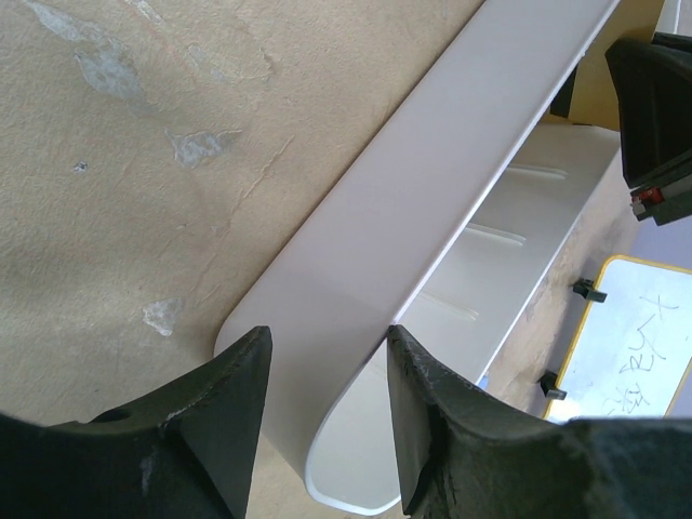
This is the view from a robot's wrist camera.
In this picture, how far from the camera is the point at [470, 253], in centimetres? ~26.5 cm
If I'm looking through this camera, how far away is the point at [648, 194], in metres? ~0.204 m
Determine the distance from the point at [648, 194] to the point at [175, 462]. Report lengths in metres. ~0.232 m
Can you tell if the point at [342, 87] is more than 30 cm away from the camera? no
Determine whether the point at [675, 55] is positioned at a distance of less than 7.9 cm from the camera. no
